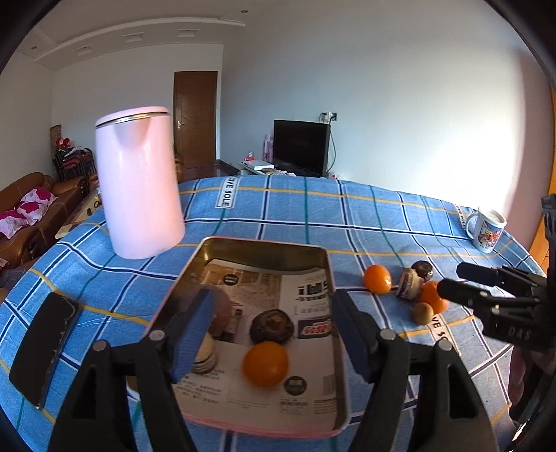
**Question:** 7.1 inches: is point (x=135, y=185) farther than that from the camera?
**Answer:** yes

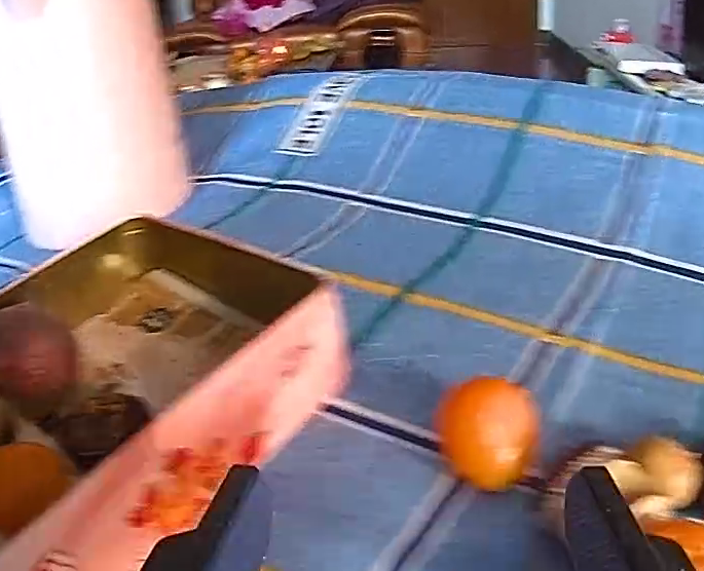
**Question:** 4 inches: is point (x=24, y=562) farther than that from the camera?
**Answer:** yes

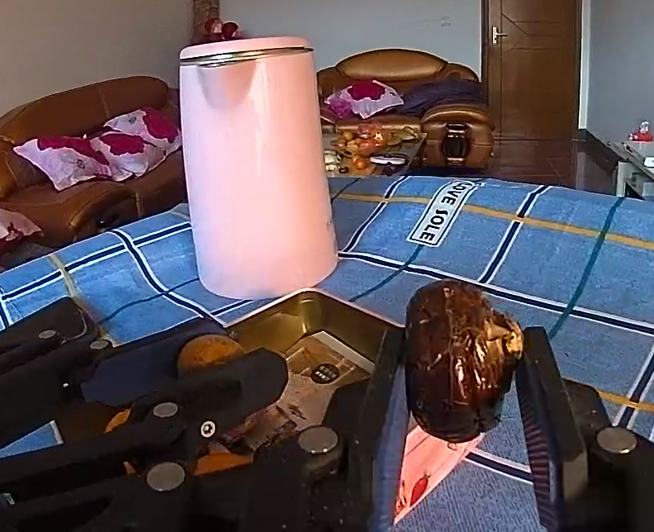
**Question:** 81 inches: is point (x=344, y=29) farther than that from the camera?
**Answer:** yes

